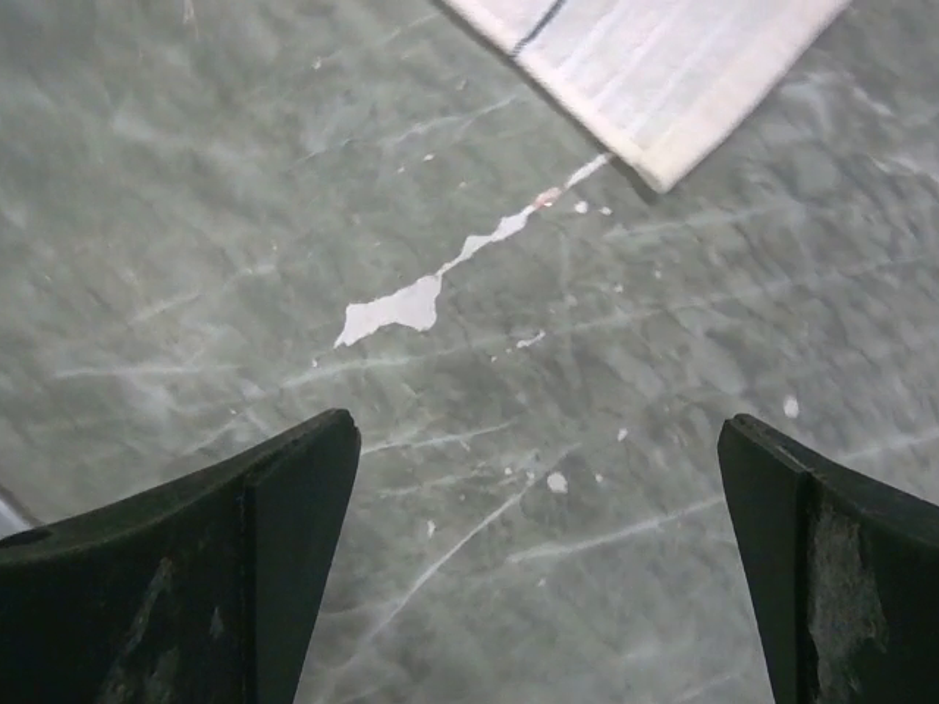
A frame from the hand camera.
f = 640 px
Quick check: fingertips to the white towel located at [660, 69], along the approach axis, how far? No need to be exact. Use a full sentence.
Counting only the direction the gripper points, the white towel is ahead of the jaw tips by 12 cm.
Is the white towel located on the left relative to the gripper in this image? True or false?
False.
